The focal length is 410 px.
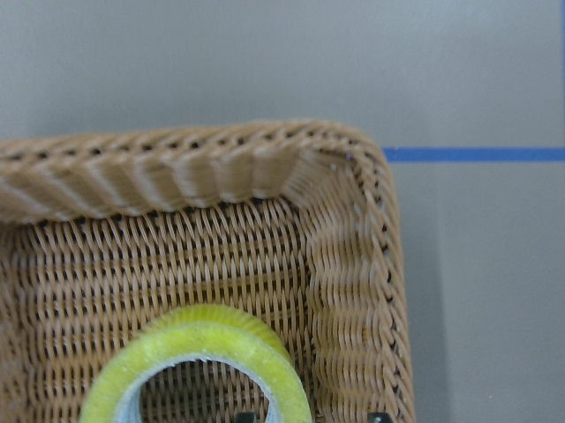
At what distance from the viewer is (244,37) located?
11.36 inches

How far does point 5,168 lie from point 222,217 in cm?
11.9

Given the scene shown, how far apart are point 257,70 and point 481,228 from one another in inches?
7.83

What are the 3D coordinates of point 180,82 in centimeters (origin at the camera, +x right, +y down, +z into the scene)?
(-7.0, -9.0, 28.2)

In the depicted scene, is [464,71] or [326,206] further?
[464,71]

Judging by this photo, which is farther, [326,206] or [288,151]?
[326,206]

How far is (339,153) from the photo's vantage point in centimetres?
22.2

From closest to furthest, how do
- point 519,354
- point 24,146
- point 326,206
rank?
1. point 24,146
2. point 326,206
3. point 519,354

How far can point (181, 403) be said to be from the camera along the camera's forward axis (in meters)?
0.256

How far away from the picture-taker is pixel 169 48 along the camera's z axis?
11.10 inches

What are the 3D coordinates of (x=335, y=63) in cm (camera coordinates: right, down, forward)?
(3.8, -10.8, 29.5)

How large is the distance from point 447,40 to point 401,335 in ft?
0.729

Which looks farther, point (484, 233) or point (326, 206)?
point (484, 233)

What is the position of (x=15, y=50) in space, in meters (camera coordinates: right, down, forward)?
(-0.177, -0.108, 0.270)

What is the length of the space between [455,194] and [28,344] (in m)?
0.299

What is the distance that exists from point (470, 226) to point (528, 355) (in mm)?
104

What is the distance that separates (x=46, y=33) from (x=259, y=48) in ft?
0.467

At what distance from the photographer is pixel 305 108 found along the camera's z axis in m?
0.291

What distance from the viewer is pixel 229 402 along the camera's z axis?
0.259m

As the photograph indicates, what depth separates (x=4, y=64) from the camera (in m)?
0.269

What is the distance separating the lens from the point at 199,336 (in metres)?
0.210

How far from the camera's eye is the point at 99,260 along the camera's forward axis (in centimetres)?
25.5

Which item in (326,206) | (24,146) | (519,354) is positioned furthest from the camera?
(519,354)
